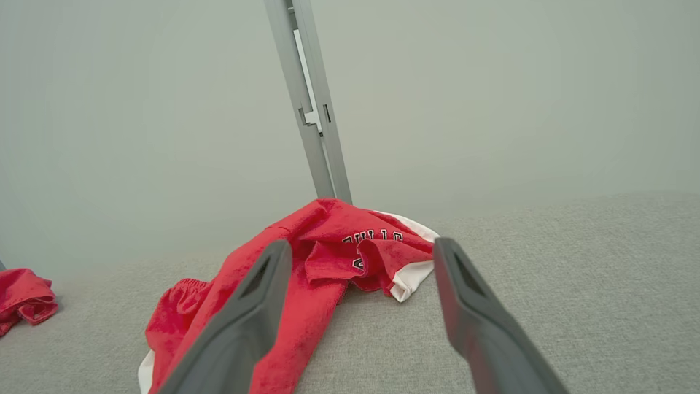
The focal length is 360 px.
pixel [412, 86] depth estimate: 0.693 meters
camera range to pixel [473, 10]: 0.637 meters
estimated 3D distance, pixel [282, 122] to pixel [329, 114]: 0.102 meters
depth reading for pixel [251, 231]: 0.860 meters
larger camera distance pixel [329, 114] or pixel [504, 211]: pixel [329, 114]
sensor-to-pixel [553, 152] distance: 0.708 meters
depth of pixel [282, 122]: 0.757 meters
